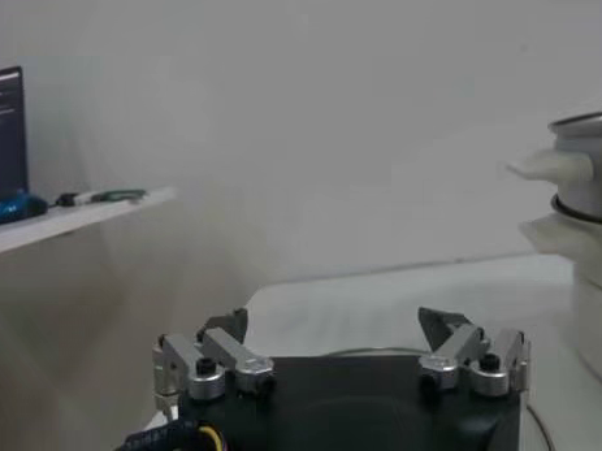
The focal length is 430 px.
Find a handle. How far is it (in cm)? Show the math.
Location: (551, 165)
Endpoints: (510, 163), (593, 172)
Size in pixels = √((593 − 510)² + (172 − 163)²) = 83 px
Actual size ≈ 6.5 cm
Depth = focal length × actual size ÷ size in pixels = 430 × 6.5 ÷ 83 = 33.7 cm
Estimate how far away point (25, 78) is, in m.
0.81
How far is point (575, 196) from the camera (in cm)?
34.1
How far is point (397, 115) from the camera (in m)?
0.70
